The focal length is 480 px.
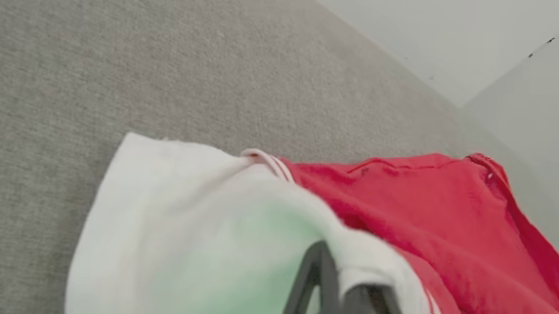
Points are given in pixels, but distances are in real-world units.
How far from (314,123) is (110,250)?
161mm

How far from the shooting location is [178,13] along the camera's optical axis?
0.261 m

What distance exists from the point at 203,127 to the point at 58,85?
58 mm

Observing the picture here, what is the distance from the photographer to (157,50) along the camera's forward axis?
233 mm

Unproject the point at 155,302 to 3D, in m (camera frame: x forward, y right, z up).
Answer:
(0.128, -0.031, -0.038)

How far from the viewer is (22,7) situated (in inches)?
7.92

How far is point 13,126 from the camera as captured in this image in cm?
17.0

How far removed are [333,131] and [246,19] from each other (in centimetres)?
8.5

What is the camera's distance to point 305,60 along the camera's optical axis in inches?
12.45

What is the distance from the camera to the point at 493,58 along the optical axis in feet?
2.516

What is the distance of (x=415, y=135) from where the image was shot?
35.7cm

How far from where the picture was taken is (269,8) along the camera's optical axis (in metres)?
0.328

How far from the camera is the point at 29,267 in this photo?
5.88 inches

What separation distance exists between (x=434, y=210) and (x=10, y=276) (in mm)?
228

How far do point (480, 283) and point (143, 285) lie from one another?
18.3 cm

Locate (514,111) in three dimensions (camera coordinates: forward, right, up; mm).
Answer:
(882, 448, 89)

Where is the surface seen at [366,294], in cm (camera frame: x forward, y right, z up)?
(8.6, 1.6, -2.5)
